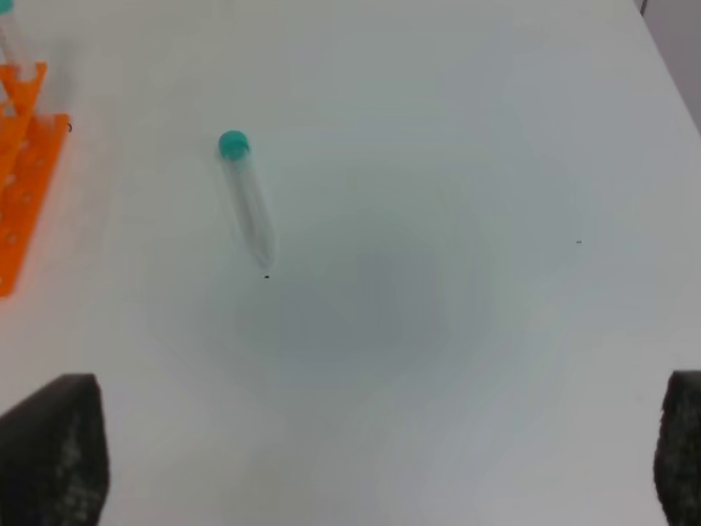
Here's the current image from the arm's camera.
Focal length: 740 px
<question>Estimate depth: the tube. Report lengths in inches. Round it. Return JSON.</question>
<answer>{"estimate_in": 20}</answer>
